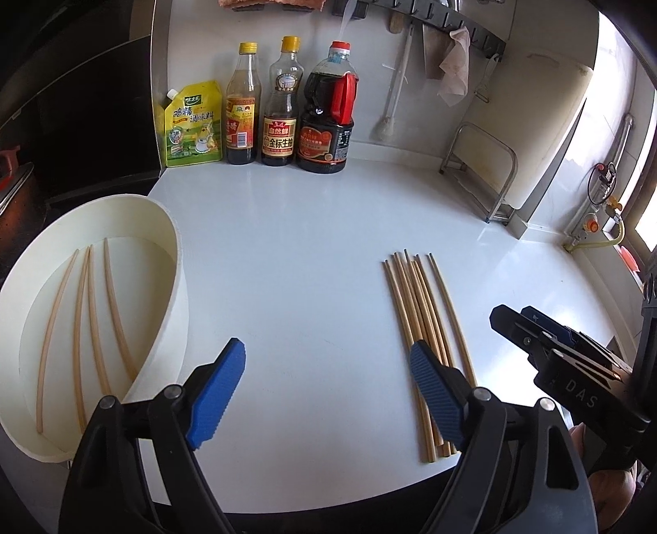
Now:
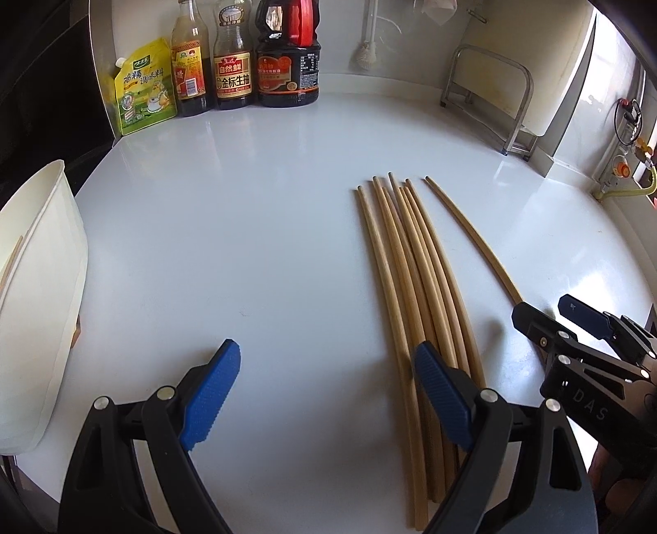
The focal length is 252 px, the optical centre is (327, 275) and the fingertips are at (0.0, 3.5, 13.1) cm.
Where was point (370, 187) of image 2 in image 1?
[393, 260]
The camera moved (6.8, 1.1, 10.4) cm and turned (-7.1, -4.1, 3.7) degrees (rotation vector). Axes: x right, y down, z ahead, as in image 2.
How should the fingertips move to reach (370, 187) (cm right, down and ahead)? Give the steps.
Match in image 1: (393, 260)
Lens distortion: small
Corrected for the turn = (393, 260) rotated by (7.1, 4.1, -3.7) degrees = (412, 223)
Shift in x = 412 - 370 = 42 px
Pixels from centre = 412 - 327 = 85 px
Depth = (focal length * move right - pixels from centre * move ahead) / shift = (252 * 6.8 - 85 * 10.4) / 42 = (1713.6 - 884) / 42 = 829.6 / 42 = 19.8 cm
Right of the camera: about 3.6 cm
Down from the camera: about -7.3 cm
Offset = (right, down, depth) - fingertips = (3.6, -7.3, 19.8) - (0.0, 3.5, 13.1) = (3.6, -10.8, 6.7) cm
Is that point where the fingertips would close? no
